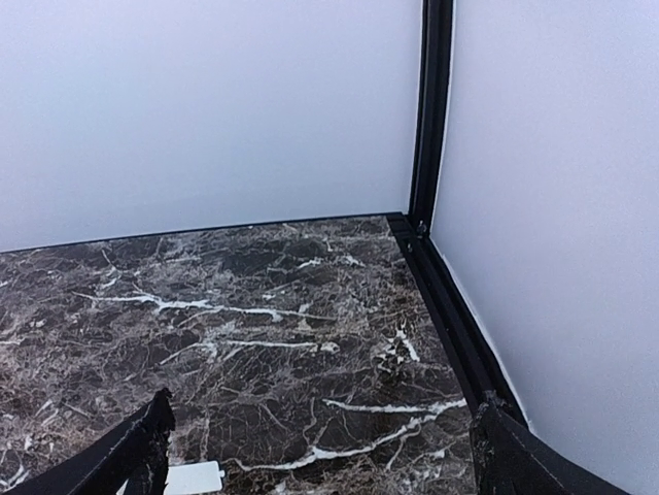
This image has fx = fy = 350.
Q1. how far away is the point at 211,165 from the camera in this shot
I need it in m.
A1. The camera is 0.459m from the point at 211,165.

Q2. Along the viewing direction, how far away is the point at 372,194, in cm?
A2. Roughly 51.6cm from the viewpoint.

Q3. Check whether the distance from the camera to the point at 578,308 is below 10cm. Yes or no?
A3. No.

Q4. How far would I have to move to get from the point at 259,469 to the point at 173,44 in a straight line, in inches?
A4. It comes to 17.9in.

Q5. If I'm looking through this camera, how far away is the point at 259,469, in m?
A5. 0.219m from the camera.

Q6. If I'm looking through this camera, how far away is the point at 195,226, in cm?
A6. It's 50.9cm away.

